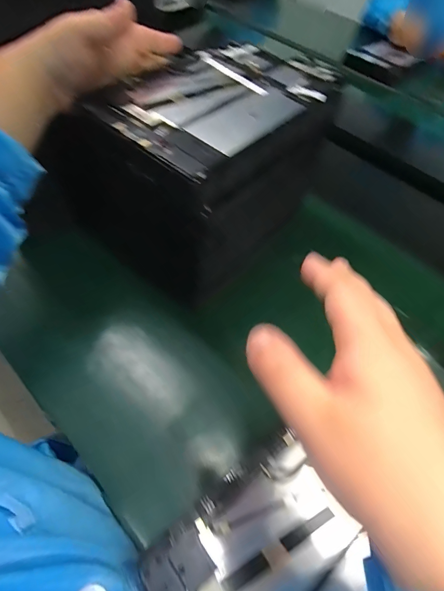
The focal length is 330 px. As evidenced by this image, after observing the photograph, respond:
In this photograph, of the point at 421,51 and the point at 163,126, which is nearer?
the point at 163,126

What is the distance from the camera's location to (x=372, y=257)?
51.7 cm

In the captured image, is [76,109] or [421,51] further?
[421,51]

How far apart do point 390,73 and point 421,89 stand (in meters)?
0.230

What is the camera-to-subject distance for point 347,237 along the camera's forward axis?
1.647 ft

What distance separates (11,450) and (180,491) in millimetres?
160

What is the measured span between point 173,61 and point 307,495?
0.423 metres

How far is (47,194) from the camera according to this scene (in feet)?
1.166

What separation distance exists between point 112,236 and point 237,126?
0.604 ft

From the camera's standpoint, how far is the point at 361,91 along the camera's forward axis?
1.025 m

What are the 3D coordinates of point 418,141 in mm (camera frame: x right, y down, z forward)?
(709, -558, 1198)

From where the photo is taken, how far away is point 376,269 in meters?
0.521

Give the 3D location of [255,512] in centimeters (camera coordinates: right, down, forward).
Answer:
(2.5, 16.3, 24.9)

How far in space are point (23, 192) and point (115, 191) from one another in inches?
3.33

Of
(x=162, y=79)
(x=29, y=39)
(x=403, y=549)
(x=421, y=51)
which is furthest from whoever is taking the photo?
(x=421, y=51)

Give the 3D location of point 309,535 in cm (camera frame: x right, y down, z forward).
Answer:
(6.5, 17.7, 24.4)

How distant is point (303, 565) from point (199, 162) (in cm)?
30.5

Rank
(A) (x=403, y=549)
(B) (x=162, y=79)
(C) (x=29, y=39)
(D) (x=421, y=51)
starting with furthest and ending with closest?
(D) (x=421, y=51), (B) (x=162, y=79), (C) (x=29, y=39), (A) (x=403, y=549)

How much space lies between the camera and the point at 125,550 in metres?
0.262

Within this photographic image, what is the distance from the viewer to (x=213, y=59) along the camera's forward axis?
0.365 meters

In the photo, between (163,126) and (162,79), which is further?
(162,79)

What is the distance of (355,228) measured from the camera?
19.50 inches

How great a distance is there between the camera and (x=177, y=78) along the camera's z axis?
1.097ft
